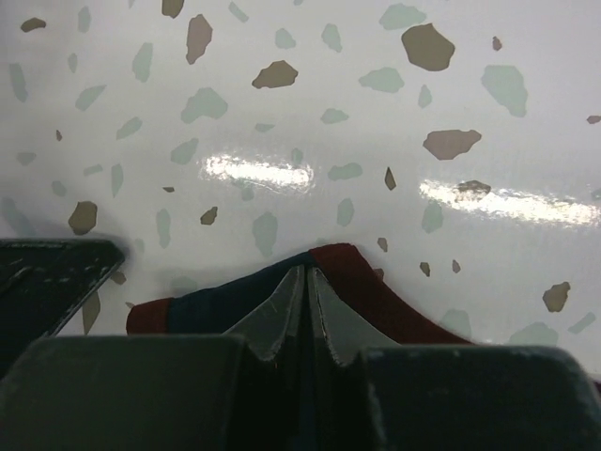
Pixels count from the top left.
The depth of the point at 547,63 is 135 millimeters.
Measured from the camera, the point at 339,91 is 151 millimeters away.
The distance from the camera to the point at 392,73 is 146 millimeters.
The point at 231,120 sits 161 millimeters from the camera.
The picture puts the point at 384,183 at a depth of 151 millimeters.
